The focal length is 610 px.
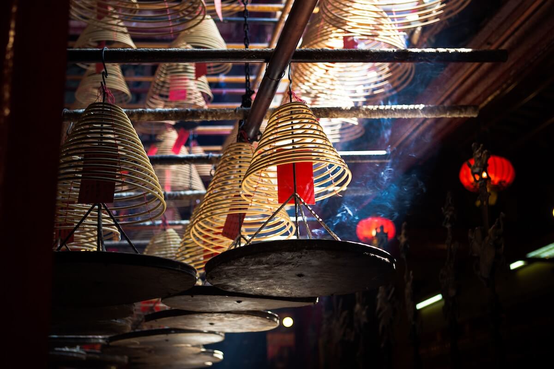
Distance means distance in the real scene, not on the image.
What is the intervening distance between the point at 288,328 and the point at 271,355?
59cm

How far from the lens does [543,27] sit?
3723 millimetres

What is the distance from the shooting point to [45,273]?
1.22 meters

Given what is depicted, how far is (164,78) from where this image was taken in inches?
227

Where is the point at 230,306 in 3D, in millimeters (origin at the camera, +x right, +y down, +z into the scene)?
(-280, 730, 3658)

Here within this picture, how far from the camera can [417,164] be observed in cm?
583

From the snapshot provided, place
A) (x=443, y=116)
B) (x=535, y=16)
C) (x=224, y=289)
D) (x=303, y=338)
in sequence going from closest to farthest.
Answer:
(x=224, y=289), (x=535, y=16), (x=443, y=116), (x=303, y=338)

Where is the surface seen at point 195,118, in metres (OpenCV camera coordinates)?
(-0.56, -0.46, 4.27)

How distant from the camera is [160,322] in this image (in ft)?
13.8

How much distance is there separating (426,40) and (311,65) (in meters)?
1.11

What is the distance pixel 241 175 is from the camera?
359 cm

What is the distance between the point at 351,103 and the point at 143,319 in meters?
2.56

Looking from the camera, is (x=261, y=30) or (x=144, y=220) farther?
(x=261, y=30)

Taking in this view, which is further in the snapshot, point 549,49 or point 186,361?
point 186,361

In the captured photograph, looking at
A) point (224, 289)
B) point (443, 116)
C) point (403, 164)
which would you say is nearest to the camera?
point (224, 289)

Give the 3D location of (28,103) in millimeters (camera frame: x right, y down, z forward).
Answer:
(-485, -158, 1195)

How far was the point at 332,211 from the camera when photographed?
7.44 m

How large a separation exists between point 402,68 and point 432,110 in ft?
2.17

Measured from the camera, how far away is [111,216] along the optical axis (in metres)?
2.93

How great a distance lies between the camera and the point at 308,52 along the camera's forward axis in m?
3.40

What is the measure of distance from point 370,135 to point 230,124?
3751mm

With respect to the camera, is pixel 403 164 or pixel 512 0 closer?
pixel 512 0

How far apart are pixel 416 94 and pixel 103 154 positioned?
327 cm
